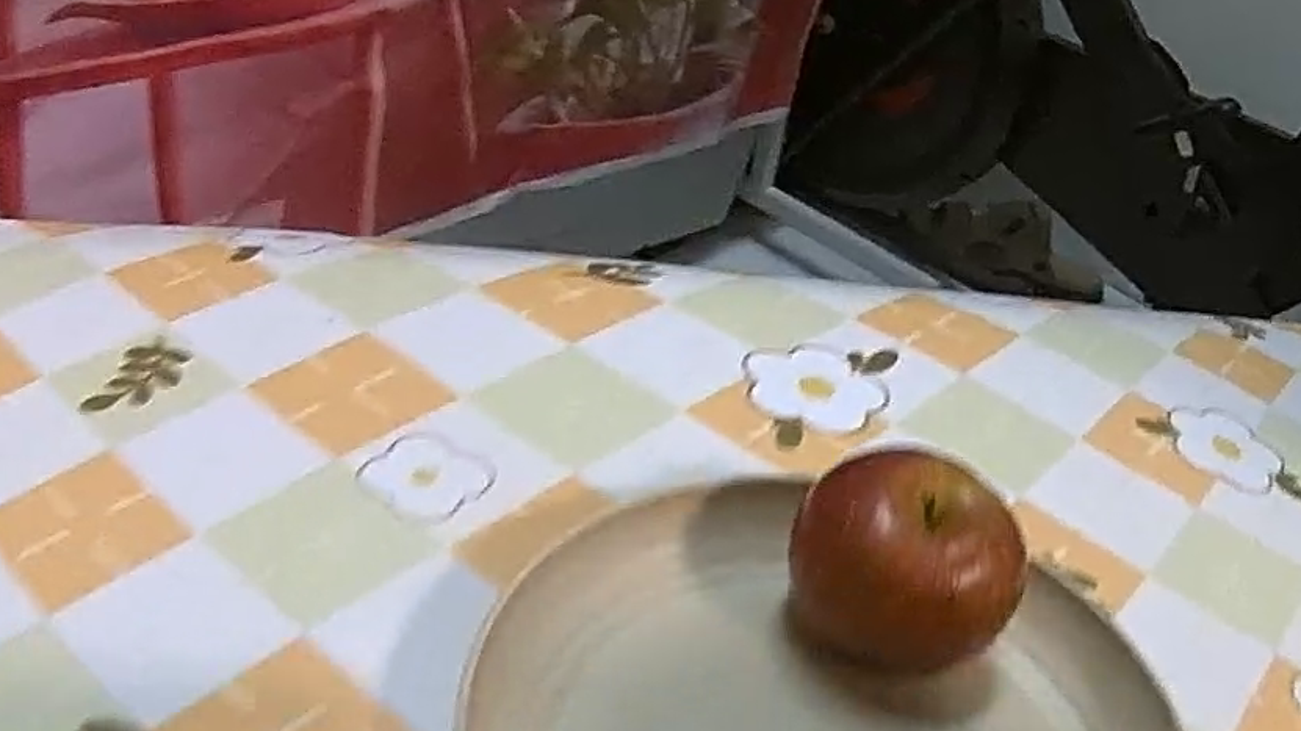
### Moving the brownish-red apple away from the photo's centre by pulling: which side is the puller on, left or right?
right

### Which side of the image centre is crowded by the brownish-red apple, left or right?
right

